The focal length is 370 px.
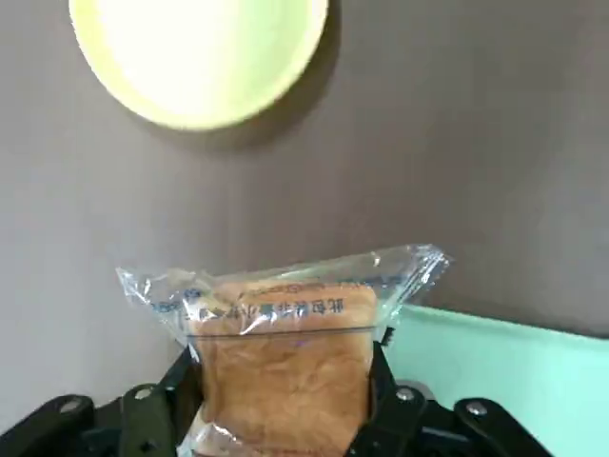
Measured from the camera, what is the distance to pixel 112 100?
11.37 inches

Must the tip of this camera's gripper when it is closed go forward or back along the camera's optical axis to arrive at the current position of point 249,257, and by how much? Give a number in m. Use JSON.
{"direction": "forward", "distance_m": 0.132}

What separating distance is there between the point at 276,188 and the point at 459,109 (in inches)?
5.69

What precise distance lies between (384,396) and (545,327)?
22.8 centimetres

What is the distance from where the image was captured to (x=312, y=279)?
159mm

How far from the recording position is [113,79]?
272 millimetres

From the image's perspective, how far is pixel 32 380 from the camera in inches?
12.39

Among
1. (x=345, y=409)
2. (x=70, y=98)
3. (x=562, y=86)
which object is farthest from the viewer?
(x=70, y=98)

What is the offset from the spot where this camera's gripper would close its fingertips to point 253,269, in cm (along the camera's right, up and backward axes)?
(-3.3, 2.2, -13.2)

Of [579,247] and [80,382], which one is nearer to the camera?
[579,247]

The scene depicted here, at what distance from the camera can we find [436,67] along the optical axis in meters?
0.26

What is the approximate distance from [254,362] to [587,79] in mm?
289

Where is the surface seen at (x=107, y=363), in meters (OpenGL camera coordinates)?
(-0.167, -0.108, -0.307)

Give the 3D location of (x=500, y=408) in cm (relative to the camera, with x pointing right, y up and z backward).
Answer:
(5.2, -4.7, -9.7)

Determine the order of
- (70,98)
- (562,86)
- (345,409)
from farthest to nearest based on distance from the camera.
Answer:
(70,98) → (562,86) → (345,409)

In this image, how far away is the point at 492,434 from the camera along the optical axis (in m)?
0.09

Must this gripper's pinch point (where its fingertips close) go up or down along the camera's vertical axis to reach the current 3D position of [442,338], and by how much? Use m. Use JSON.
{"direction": "down", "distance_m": 0.028}

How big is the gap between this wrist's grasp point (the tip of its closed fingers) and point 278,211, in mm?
144

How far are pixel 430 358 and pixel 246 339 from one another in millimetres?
185

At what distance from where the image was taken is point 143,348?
11.91 inches

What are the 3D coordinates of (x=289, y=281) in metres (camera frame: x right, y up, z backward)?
(-0.007, -0.021, -0.166)

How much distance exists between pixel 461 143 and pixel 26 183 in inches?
13.58

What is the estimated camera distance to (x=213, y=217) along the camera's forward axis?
28.8 centimetres

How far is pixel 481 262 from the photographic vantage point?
0.27 m

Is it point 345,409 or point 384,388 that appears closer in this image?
point 384,388

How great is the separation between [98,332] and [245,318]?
224mm

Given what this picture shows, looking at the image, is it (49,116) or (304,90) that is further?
(49,116)
